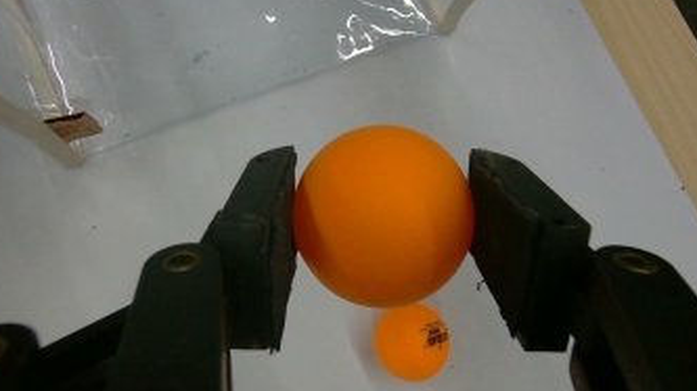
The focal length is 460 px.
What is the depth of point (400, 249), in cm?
8.1
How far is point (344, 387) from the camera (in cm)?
24.9
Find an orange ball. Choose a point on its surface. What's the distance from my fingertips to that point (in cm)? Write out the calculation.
Where the fingertips would meet: at (380, 185), depth ~ 11.2 cm
Orange ball: at (384, 214), depth ~ 8.1 cm
Ahead = object depth - fingertip depth = 8.1 - 11.2 = -3.1 cm
Right of the fingertips ~ -0.2 cm
Down from the fingertips ~ 0.3 cm
Distance = sqrt(ahead**2 + right**2 + down**2) = sqrt((-3.1)**2 + (-0.2)**2 + 0.3**2) = 3.1 cm
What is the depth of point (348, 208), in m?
0.082
